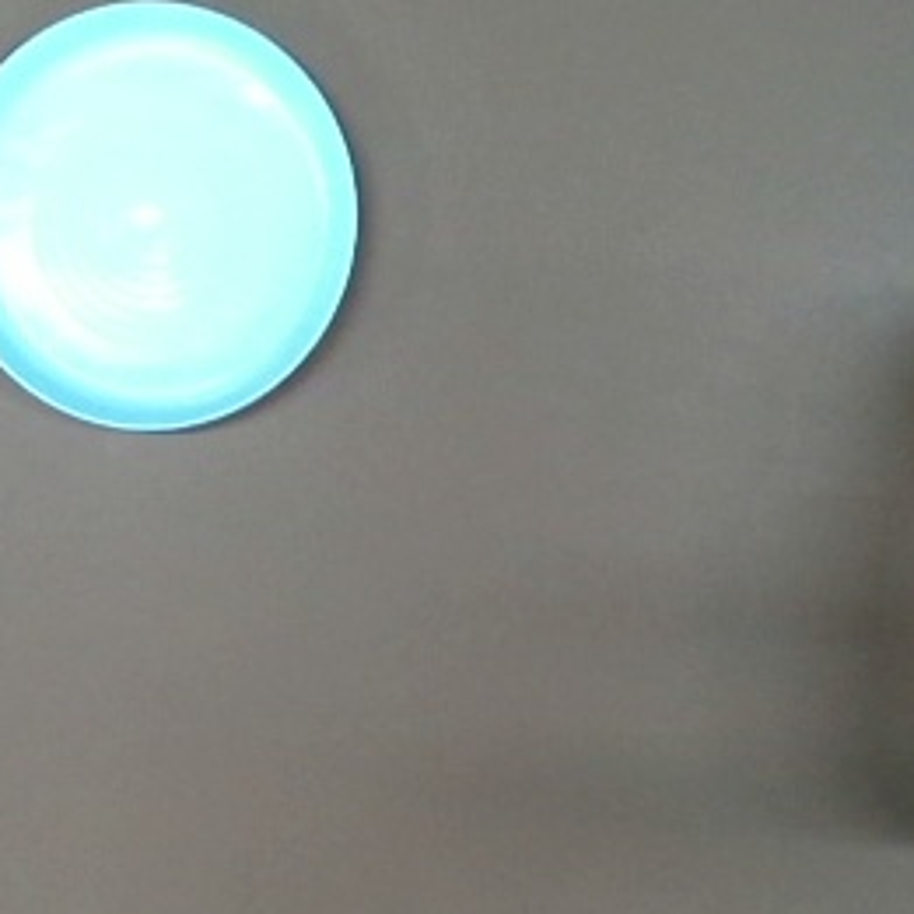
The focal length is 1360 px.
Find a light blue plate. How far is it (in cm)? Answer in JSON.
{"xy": [148, 187], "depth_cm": 61.0}
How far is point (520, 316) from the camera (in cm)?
61.6
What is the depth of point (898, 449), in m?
0.615
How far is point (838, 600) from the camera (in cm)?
62.6
